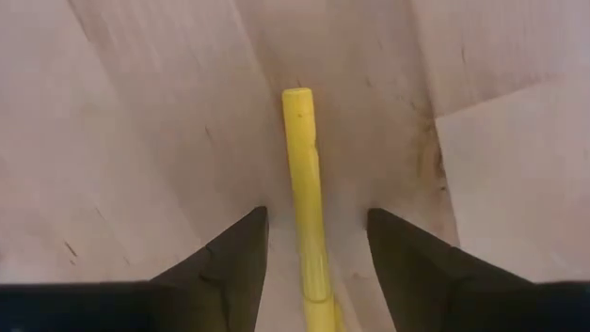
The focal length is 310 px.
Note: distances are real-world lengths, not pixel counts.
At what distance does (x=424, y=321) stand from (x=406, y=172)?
1.88 inches

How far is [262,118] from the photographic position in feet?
0.326

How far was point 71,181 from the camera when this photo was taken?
0.111m

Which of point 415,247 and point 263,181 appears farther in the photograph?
point 263,181

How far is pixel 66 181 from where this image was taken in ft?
0.363

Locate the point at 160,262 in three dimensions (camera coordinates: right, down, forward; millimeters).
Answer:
(-54, 39, 121)

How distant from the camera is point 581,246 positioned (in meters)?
0.110

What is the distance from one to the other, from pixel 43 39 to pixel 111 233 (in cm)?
7.0

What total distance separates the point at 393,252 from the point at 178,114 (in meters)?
0.079

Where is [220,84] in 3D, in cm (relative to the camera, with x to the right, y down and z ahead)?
(-2.3, -2.6, 9.6)

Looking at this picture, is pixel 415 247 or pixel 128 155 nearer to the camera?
pixel 415 247

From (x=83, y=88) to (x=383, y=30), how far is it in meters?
0.097

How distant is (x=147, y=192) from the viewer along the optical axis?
11.1cm

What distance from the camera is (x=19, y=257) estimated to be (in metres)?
0.123

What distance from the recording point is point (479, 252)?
0.112 meters

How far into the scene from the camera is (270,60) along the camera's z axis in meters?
0.093
